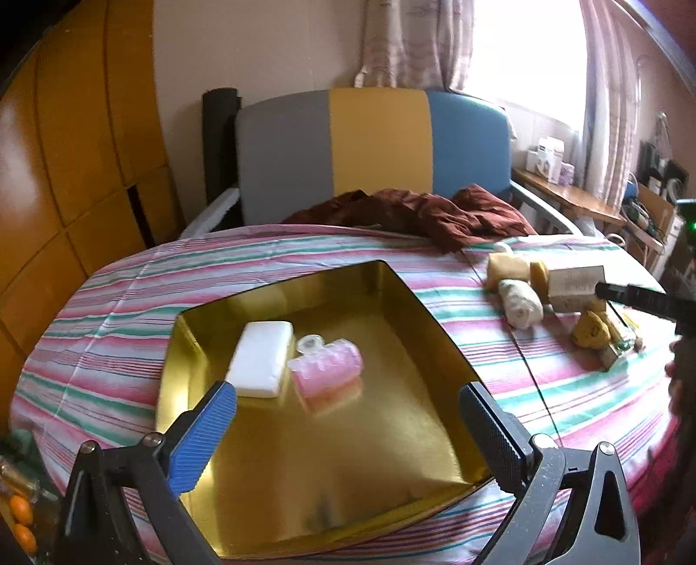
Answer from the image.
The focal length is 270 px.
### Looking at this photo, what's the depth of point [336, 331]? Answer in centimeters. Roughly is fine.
32 cm

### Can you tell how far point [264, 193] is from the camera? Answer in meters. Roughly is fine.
0.94 m

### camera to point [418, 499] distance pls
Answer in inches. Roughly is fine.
7 in

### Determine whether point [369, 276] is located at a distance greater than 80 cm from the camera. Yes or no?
no

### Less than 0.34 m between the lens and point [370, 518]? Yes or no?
yes

